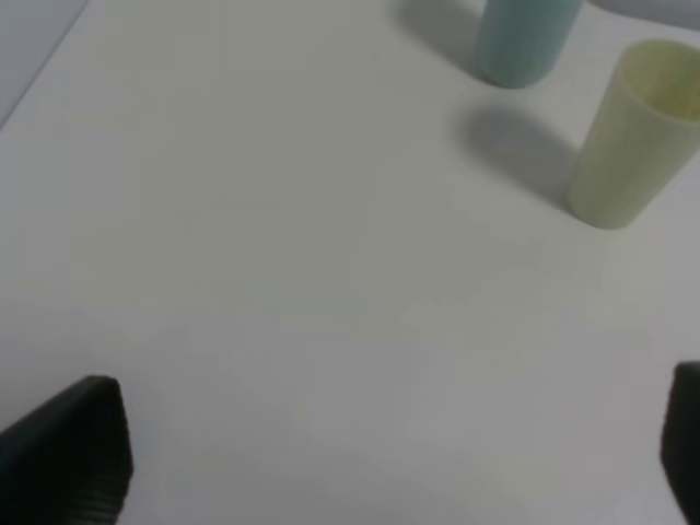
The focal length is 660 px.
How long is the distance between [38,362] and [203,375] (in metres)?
0.079

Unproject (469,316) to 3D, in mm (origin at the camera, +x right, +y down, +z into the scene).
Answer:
(67, 32, 369)

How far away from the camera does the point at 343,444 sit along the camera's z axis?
1.027ft

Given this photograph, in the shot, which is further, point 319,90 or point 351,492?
point 319,90

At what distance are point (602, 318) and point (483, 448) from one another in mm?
113

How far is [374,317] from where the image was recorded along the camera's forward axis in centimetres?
36.2

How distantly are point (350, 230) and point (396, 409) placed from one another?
12.0 centimetres

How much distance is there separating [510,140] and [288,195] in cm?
16.7

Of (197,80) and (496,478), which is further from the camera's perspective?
(197,80)

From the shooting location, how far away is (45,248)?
370mm

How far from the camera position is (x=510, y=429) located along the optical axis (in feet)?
1.073

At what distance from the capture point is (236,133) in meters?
0.447

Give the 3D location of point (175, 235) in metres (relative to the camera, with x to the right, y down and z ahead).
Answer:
(-0.100, -0.013, 0.385)

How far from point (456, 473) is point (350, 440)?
5.1cm

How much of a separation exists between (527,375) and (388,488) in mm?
98

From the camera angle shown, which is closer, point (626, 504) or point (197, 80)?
point (626, 504)

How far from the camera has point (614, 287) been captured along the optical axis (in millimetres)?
393

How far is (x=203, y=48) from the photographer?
50.5cm

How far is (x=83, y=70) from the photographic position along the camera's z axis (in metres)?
0.474

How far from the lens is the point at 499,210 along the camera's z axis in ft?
1.393

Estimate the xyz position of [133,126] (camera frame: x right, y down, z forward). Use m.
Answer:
(-0.142, -0.088, 0.442)
